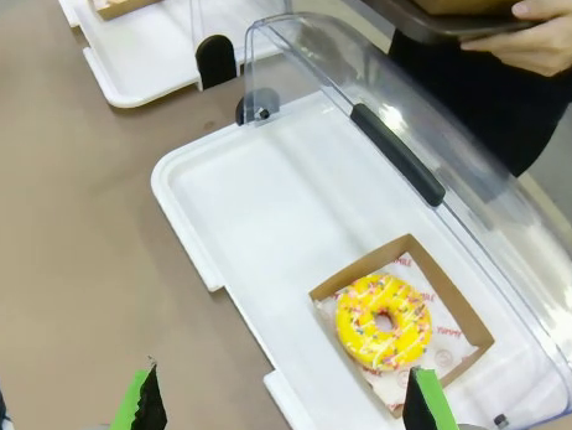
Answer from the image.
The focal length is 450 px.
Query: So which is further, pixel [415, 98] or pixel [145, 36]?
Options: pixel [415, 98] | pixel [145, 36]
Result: pixel [145, 36]
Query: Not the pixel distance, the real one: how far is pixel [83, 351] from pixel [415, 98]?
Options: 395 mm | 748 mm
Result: 395 mm
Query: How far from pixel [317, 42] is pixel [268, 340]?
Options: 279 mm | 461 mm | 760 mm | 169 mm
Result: 279 mm
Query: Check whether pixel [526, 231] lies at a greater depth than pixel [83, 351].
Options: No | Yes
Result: No
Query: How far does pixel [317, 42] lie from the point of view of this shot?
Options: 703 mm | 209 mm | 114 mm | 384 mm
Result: 384 mm
